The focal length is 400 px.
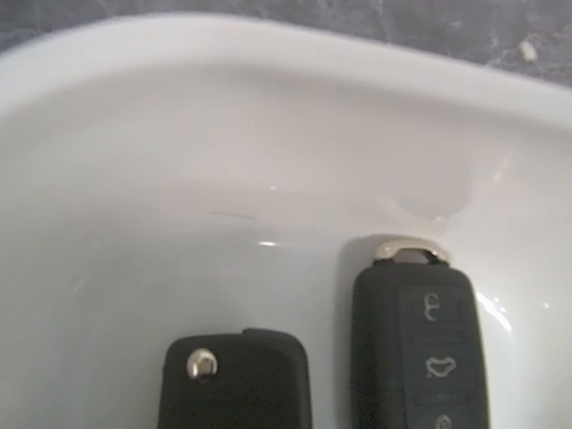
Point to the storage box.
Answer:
(162, 37)

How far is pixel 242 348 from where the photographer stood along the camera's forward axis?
0.281 feet

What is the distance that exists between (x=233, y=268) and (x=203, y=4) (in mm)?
73

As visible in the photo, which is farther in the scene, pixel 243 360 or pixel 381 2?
pixel 381 2

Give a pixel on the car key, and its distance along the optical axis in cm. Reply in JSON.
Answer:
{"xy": [233, 419], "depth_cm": 8.0}

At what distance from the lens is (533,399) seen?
0.12 metres

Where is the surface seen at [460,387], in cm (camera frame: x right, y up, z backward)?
(4.3, -4.0, -10.5)

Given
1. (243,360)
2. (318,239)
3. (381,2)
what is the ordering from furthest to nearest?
(381,2), (318,239), (243,360)

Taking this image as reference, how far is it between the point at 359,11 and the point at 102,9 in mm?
79

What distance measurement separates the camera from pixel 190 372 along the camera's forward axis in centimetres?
8.2

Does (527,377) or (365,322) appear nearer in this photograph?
(365,322)

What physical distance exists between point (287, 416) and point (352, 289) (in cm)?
4.3

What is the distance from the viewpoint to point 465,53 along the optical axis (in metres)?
0.15

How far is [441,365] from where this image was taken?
10.5cm

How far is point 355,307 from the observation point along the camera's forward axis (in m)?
0.11

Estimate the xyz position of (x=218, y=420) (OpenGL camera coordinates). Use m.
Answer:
(-0.014, -0.039, -0.080)

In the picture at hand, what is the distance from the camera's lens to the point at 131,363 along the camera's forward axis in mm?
96

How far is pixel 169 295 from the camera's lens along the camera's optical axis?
10.1 centimetres

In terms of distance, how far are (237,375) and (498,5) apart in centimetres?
14.9
